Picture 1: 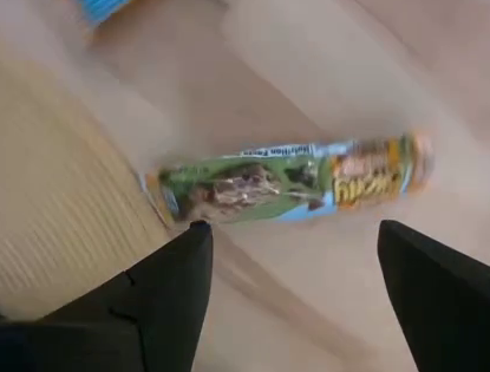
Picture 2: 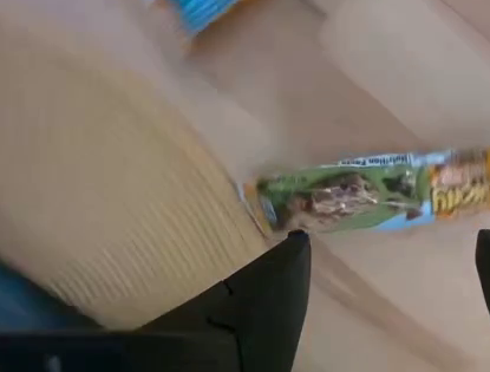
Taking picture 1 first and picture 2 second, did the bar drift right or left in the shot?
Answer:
right
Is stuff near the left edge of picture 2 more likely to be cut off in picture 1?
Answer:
yes
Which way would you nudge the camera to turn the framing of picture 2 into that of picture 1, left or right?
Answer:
right
